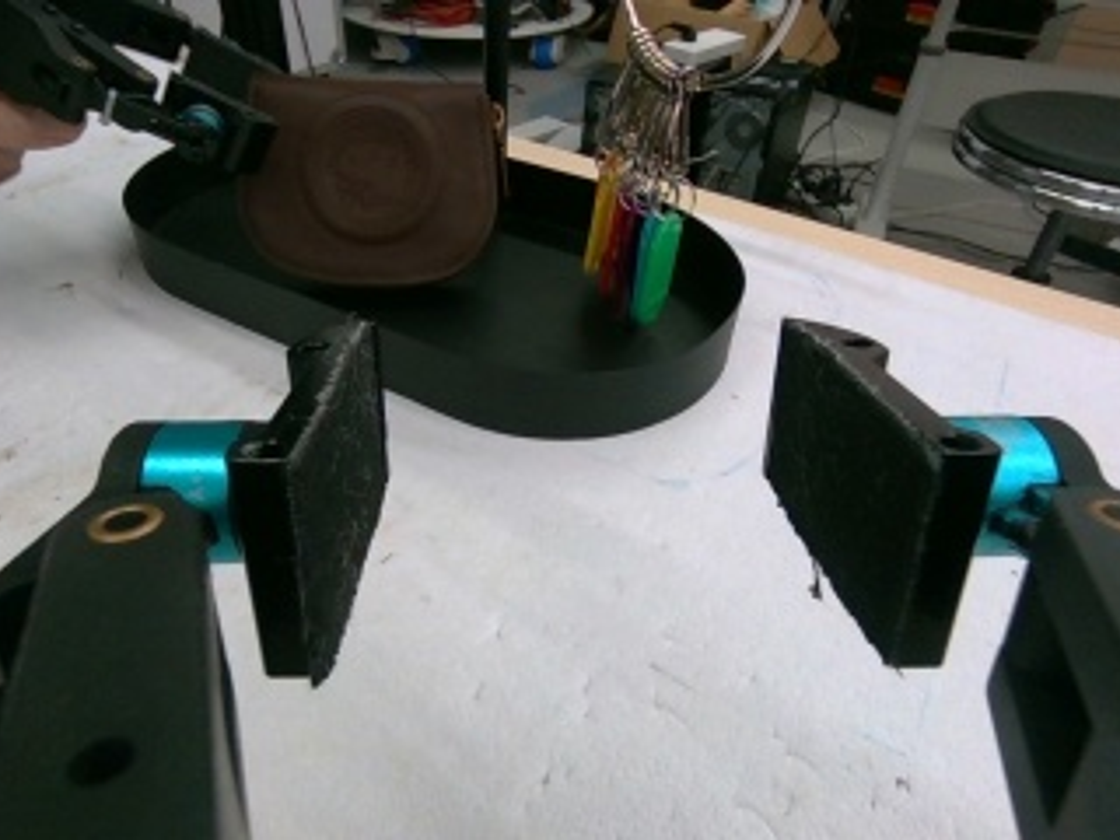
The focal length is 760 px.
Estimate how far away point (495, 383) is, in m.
0.260
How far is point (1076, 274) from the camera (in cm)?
167.5
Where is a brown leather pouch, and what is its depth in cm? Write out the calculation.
Position in the image: (372, 190)
Opposite edges: (247, 176), (495, 189)
Span in the image = √((495 - 247)² + (189 - 176)²) = 248 px
True span ≈ 10.1 cm
Distance from the camera = focal length · true span / span in the image = 760 · 10.1 / 248 = 31.0 cm
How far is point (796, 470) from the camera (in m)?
0.112
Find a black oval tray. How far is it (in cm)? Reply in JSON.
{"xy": [516, 323], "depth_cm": 32.5}
